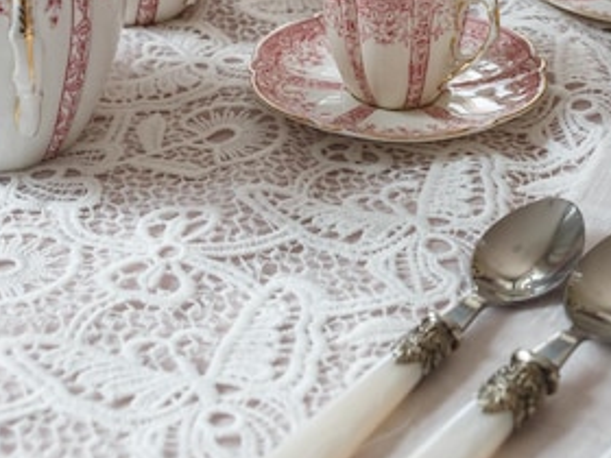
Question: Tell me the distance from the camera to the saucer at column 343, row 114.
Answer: 0.848 m

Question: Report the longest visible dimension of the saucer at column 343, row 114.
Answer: 0.132 m

